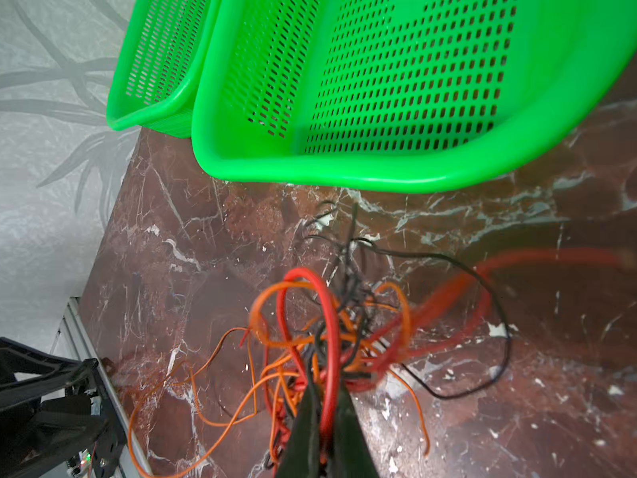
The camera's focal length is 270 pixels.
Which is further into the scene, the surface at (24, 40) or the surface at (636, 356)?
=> surface at (24, 40)
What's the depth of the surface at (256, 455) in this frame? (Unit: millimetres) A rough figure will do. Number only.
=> 244
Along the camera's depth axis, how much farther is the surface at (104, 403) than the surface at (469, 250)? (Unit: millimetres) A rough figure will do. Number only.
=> 231
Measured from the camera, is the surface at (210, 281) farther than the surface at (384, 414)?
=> Yes
